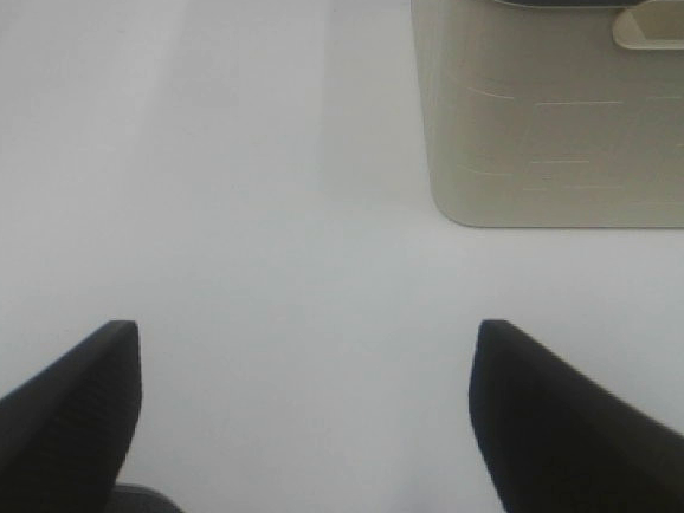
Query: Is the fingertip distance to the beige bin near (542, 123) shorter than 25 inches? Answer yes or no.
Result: yes
